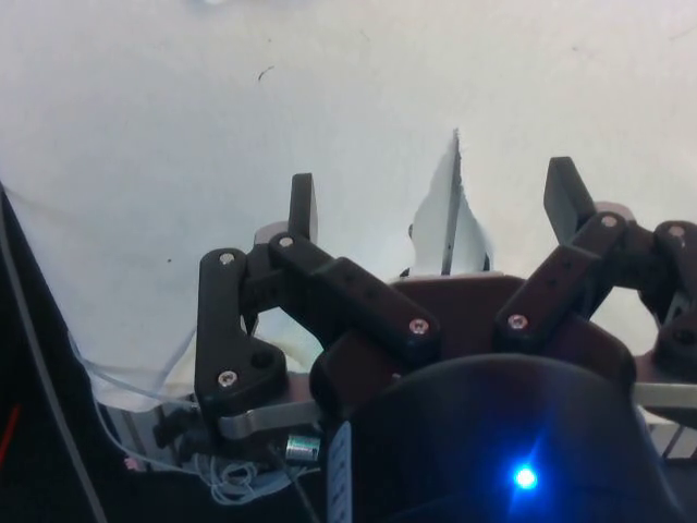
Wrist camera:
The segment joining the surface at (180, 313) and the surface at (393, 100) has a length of three hundred ten millimetres.
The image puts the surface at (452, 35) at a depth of four hundred seventy-one millimetres.
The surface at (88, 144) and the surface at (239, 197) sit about one hundred twenty-four millimetres from each other.
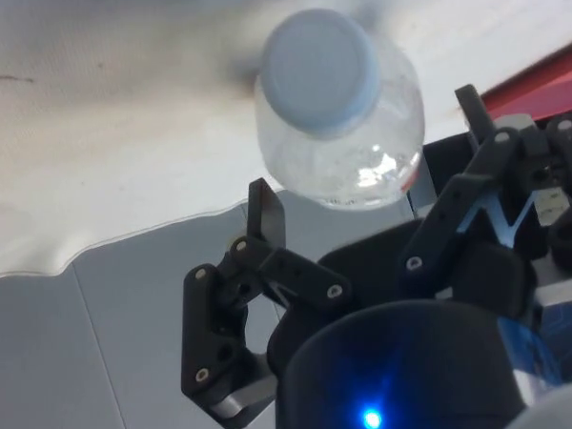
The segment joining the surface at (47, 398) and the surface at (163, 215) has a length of seven hundred ninety-four millimetres.
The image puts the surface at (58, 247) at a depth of five hundred eighty millimetres.
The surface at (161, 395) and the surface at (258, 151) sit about nine hundred seventy-two millimetres from each other.
